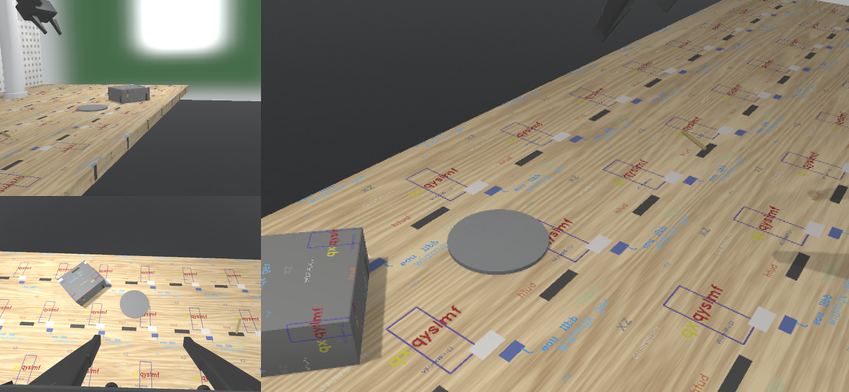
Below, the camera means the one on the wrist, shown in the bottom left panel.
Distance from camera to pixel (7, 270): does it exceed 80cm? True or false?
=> false
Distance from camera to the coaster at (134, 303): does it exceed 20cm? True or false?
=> true
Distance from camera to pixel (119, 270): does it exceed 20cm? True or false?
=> true
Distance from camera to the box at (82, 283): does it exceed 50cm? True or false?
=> false
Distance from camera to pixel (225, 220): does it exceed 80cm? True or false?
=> true
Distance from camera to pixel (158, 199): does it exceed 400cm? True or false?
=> false
